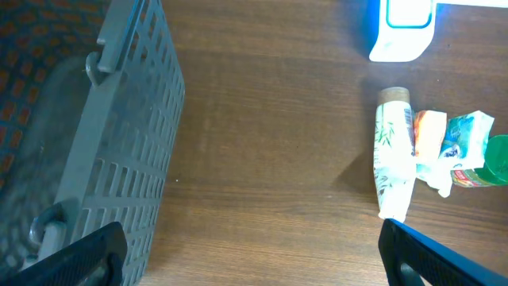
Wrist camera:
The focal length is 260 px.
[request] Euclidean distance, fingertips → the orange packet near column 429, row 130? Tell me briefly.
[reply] Distance is 368 millimeters.
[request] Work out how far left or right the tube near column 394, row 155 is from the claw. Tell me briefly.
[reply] About 212 millimeters right.
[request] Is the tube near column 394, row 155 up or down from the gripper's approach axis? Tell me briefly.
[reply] It's down in the gripper's frame.
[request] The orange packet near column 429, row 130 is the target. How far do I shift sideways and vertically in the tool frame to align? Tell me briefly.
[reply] You'd move 248 millimeters right and 71 millimeters down.
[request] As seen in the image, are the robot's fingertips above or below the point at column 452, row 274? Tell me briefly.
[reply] The robot's fingertips appear above the point at column 452, row 274 in the image.
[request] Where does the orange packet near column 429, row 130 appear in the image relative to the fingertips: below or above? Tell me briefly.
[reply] The orange packet near column 429, row 130 appears above the fingertips in the image.
